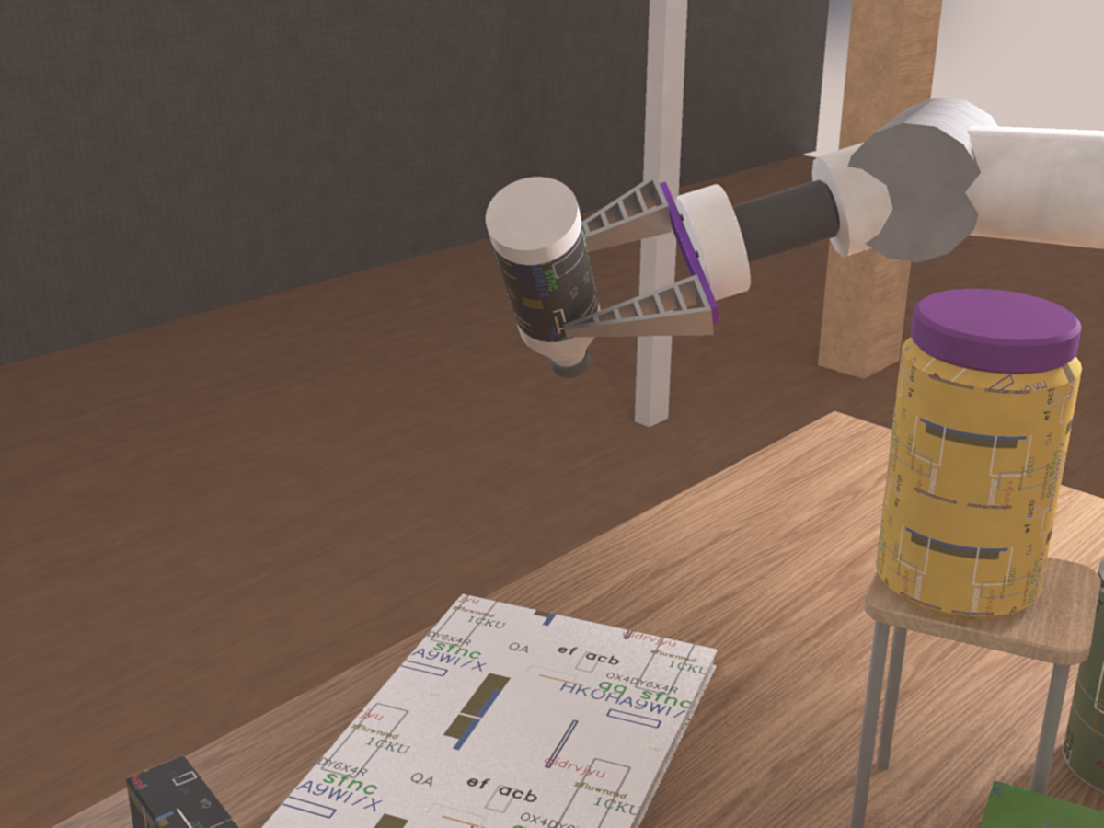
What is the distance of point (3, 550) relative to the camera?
8.492ft

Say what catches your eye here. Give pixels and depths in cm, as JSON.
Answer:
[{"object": "bottle", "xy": [545, 268], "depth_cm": 85.2}]

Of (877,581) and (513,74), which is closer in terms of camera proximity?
(877,581)

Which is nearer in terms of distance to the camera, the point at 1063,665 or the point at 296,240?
the point at 1063,665

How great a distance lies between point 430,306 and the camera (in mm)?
3909

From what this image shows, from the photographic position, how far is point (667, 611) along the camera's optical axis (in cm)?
85.6

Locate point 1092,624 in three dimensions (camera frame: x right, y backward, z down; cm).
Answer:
(23.8, -58.8, 9.3)

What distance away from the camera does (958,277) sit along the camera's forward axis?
4.20 m

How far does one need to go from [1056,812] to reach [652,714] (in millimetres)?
230

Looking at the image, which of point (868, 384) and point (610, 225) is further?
point (868, 384)

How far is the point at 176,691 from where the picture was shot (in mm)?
2174

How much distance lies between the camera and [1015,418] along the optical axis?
0.54m

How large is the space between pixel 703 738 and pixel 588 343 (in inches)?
12.20

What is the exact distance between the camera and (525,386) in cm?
335.9

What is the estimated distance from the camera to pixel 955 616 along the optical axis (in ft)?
1.93

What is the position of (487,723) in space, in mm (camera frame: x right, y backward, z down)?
(-35, -728, 169)

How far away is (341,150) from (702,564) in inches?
130.94

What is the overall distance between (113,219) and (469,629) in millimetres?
3044
